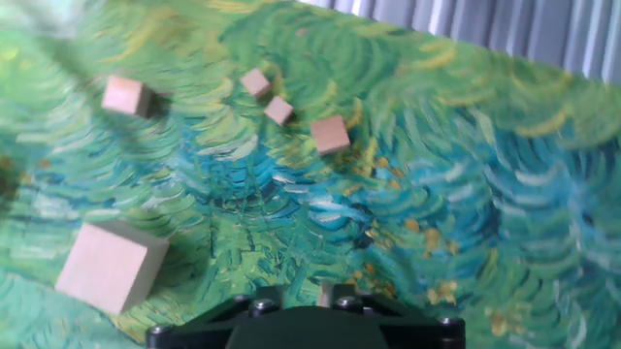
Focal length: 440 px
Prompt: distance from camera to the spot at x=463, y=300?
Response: Depth: 0.421m.

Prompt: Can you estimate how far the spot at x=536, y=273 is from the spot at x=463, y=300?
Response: They're about 0.075m apart.

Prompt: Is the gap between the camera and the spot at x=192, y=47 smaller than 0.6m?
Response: Yes.

